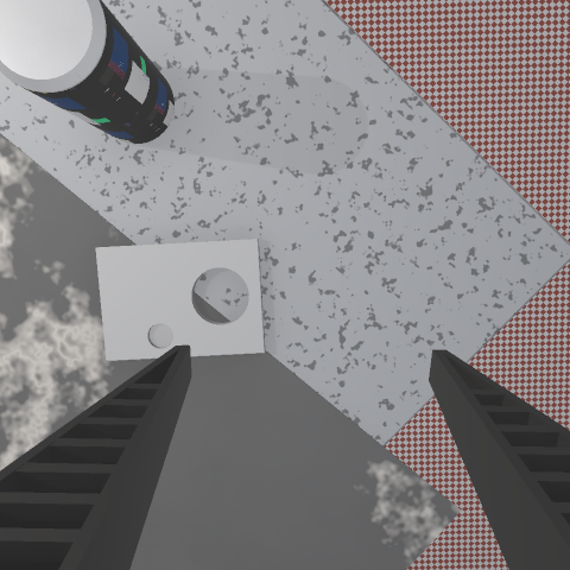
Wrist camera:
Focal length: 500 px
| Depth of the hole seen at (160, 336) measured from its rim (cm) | 0.4 cm |
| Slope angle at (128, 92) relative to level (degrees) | 90° |
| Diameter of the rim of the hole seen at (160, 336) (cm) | 1.8 cm |
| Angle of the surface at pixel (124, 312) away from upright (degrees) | 90° |
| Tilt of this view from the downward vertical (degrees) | 6° |
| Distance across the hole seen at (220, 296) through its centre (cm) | 4.0 cm |
